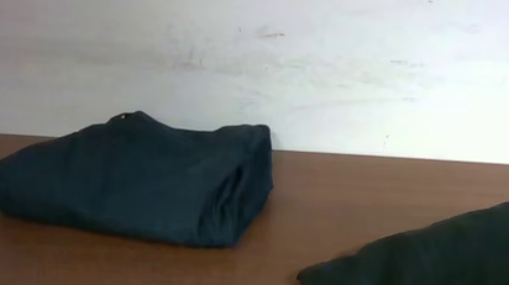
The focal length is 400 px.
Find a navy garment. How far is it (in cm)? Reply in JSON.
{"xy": [136, 178], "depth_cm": 42.2}
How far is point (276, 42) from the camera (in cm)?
55.6
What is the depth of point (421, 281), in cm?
36.5
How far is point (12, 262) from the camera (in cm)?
36.2
